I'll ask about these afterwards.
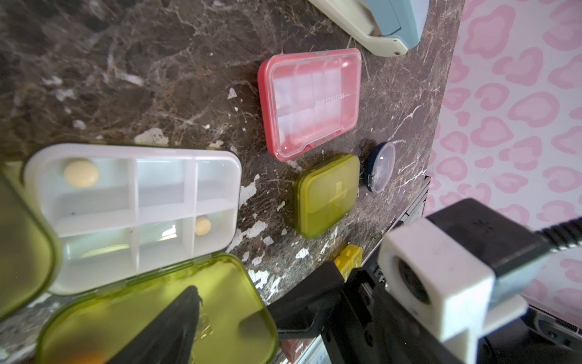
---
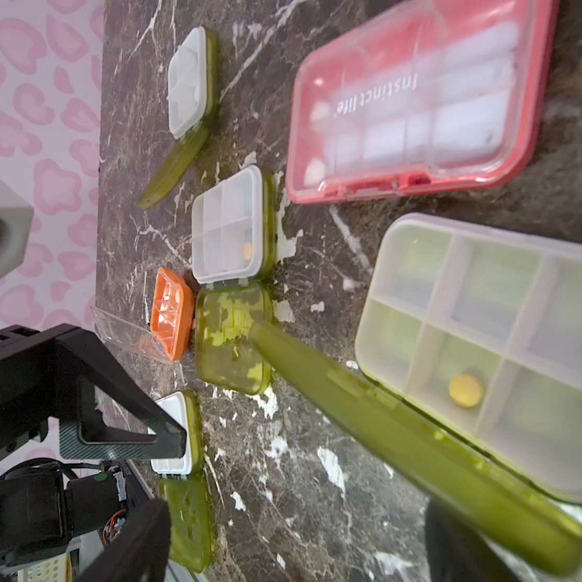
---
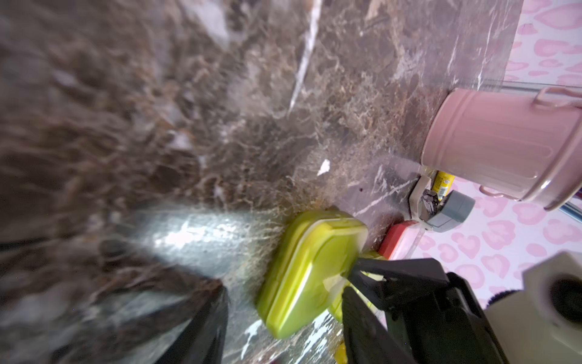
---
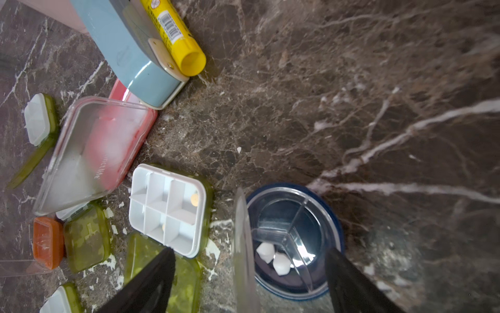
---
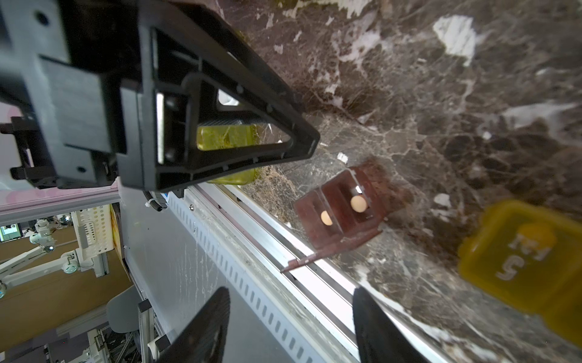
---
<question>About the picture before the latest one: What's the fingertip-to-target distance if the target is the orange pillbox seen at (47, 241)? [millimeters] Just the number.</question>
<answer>375</answer>
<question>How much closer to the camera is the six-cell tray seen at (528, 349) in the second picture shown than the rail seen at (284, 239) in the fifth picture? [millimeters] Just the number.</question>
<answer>96</answer>
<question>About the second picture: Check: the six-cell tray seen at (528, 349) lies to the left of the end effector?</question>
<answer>no</answer>
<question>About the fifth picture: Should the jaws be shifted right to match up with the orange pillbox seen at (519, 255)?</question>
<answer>yes</answer>
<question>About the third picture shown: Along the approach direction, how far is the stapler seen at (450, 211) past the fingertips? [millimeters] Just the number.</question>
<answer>155</answer>
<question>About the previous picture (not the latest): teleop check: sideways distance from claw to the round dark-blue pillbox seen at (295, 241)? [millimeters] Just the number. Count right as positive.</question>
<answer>32</answer>
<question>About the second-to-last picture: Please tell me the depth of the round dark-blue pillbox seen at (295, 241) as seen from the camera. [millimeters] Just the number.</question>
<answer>122</answer>
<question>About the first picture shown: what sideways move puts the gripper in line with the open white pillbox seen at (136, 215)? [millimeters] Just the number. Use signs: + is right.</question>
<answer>-82</answer>
